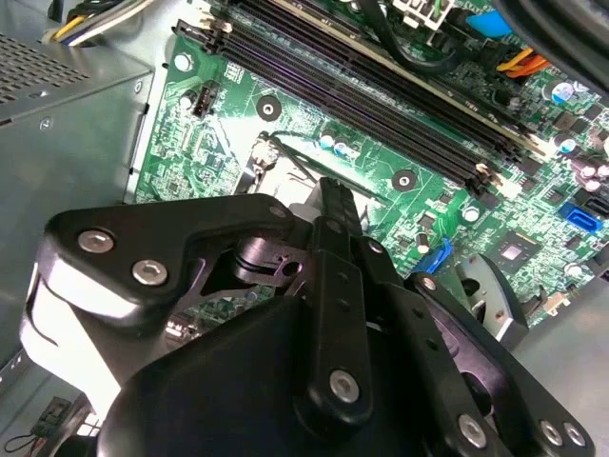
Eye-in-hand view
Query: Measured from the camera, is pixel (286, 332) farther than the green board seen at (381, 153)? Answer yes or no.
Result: No
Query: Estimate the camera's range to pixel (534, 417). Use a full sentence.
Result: Looking through the camera, pixel (534, 417) is about 3.2 in away.
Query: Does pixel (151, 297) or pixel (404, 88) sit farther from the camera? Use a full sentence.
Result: Comparing how far pixel (151, 297) and pixel (404, 88) are from the camera, the farther is pixel (404, 88).
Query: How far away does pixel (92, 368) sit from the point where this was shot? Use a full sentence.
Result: Pixel (92, 368) lies at roughly 2.6 in from the camera.
